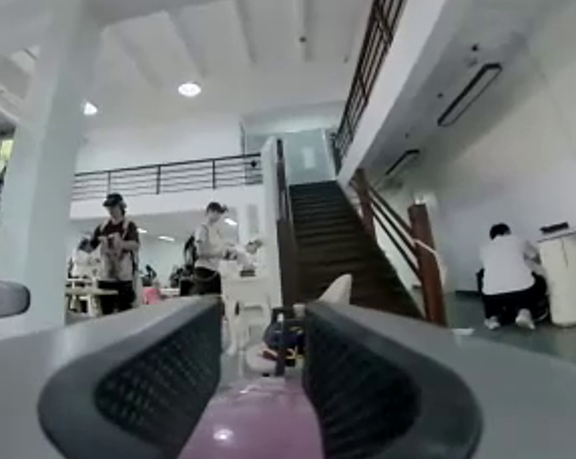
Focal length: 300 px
### Depth of the surface at (482,29) from the viewer?
6.7 feet.

### Please verify whether the lens is less than 8 feet from the surface at (47,221). (yes/no)
Yes.

### Depth reading at the surface at (498,93)?
8.9 feet.

### Can you tell if the surface at (462,27) is closer to the camera than the surface at (285,363)? (yes/no)
No.

### For the log: distance between the surface at (482,29) and the surface at (462,27)?
0.8 feet.

### Checking: how far is the surface at (468,127) from my camera right now?
11.1 feet.

### How far is it from the surface at (468,127) over to the surface at (49,123)?
13.7 feet.

